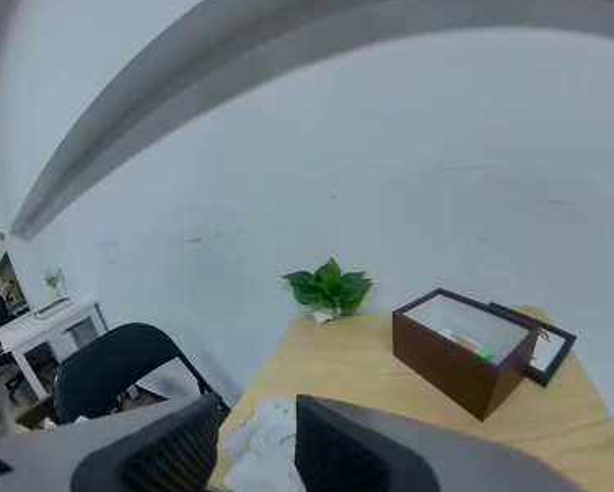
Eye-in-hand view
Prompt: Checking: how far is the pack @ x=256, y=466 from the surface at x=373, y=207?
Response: 52.1 cm.

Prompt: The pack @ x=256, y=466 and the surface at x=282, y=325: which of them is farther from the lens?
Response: The surface at x=282, y=325.

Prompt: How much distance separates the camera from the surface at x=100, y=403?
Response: 47.8 cm.

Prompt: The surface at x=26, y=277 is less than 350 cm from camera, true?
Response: Yep.

